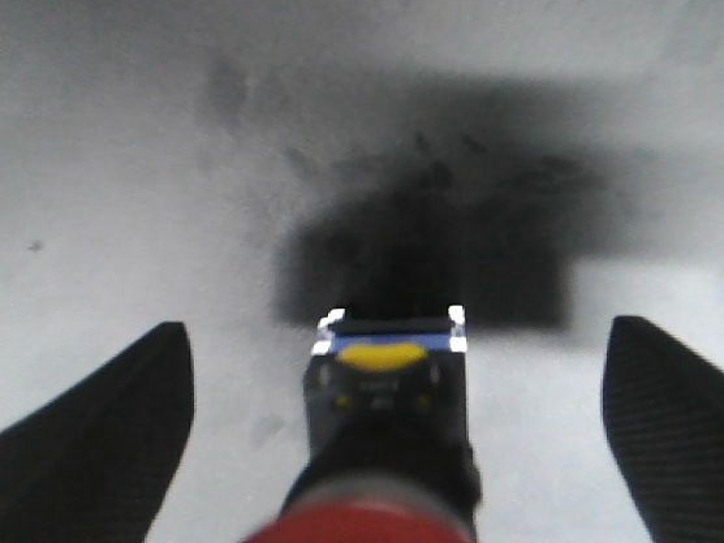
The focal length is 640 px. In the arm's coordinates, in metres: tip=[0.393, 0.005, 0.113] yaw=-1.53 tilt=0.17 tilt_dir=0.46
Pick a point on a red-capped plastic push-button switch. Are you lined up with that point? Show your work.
Red-capped plastic push-button switch: pixel (384, 452)
Where the gripper would land: (402, 363)
Error right in the image ≈ -0.002 m
Error up in the image ≈ -0.008 m
Image right, in the arm's axes = (cos(yaw), sin(yaw)) = (cos(-1.53), sin(-1.53)) = (0.041, -0.999)
Image up, in the arm's axes = (-sin(yaw), cos(yaw)) = (0.999, 0.041)
Move = error right × image right + error up × image up = -0.002 × (0.041, -0.999) + (-0.008) × (0.999, 0.041) = (-0.008, 0.002) m
Goal = tip + move = (0.393, 0.005) + (-0.008, 0.002) = (0.385, 0.007) m
Length of the move = √((-0.008)² + 0.002²) = 0.008 m
Lined up (within 0.02 m)? 0.008 < 0.02, so yes
